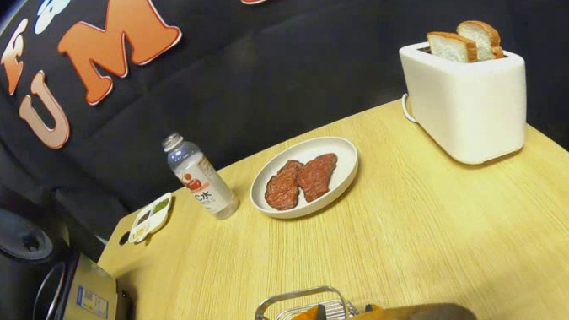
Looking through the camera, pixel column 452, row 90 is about 10.2 in away.
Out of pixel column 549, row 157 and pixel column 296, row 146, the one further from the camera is pixel column 296, row 146.
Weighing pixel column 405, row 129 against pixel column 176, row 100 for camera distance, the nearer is pixel column 405, row 129.
